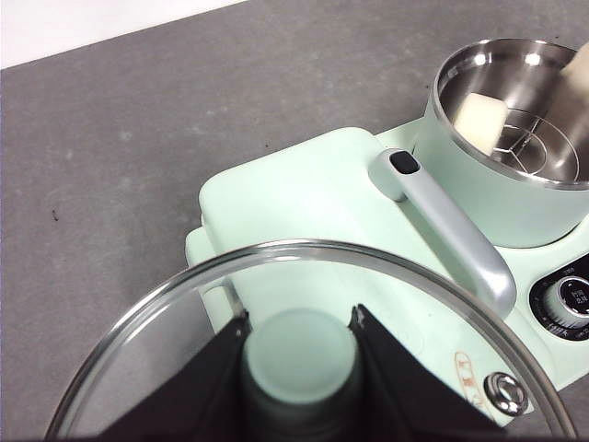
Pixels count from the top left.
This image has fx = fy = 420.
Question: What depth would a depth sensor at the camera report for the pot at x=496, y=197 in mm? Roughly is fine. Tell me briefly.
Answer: Depth: 300 mm.

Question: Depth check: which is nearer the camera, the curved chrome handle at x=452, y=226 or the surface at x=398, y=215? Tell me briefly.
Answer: The curved chrome handle at x=452, y=226, by the look of it.

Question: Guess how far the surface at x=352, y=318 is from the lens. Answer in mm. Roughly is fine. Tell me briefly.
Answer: Estimated at 109 mm.

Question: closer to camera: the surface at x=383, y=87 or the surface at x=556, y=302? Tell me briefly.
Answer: The surface at x=556, y=302 is nearer.

